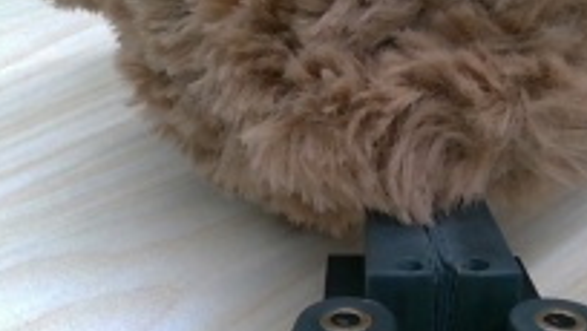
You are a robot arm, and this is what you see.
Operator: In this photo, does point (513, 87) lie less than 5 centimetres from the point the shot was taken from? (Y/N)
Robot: N
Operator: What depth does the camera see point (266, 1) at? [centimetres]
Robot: 8.4 centimetres
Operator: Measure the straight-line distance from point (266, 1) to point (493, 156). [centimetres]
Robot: 3.8 centimetres
